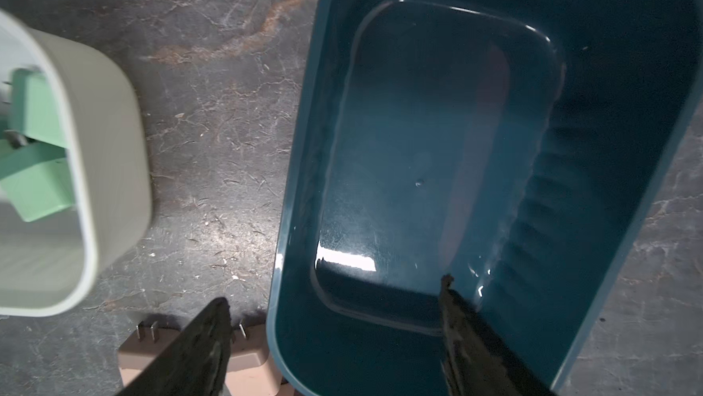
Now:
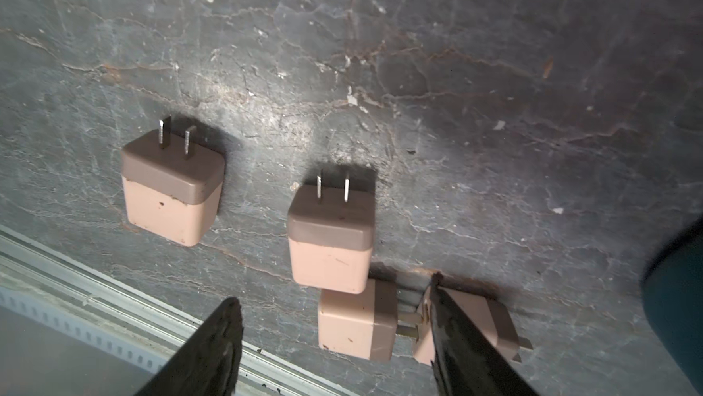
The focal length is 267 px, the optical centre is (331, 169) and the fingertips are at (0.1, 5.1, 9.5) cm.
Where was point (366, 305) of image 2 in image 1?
out of view
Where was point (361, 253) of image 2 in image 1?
[260, 367]
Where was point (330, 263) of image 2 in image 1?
[247, 381]
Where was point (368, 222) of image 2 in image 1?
[258, 347]
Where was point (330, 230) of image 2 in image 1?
[238, 359]
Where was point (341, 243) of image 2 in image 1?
[247, 365]
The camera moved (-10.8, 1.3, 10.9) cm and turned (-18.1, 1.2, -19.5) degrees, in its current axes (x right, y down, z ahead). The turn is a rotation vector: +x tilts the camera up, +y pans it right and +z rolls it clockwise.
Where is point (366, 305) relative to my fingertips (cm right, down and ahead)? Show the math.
Same point in image 1: out of view, so can't triangulate
Depth by eye ≈ 15.0 cm
Right of the camera ≈ 2.0 cm
Down from the camera ≈ 7.1 cm
From the fingertips = (right, down, depth) − fingertips = (2.0, 7.1, 15.0) − (0.1, 5.1, 9.5) = (1.9, 2.0, 5.5) cm
Between the fingers? no
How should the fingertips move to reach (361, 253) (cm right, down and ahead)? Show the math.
Same point in image 1: (260, 367)
Lens distortion: small
Corrected for the turn = (260, 367) rotated by (18.1, -1.2, 19.5) degrees = (224, 231)
Disparity in x = 224 − 361 = -137 px
Pixels from centre = 224 − 331 = -107 px
Depth = (focal length × move right − pixels from centre × move ahead) ÷ disparity = (267 × (-10.8) − (-107) × 10.9) ÷ (-137) = (-2883.6 − (-1166.3)) ÷ (-137) = -1717.3 ÷ (-137) = 12.5 cm
Right of the camera ≈ 1.4 cm
Down from the camera ≈ 3.7 cm
From the fingertips = (right, down, depth) − fingertips = (1.4, 3.7, 12.5) − (0.1, 5.1, 9.5) = (1.3, -1.4, 3.0) cm
Between the fingers? no
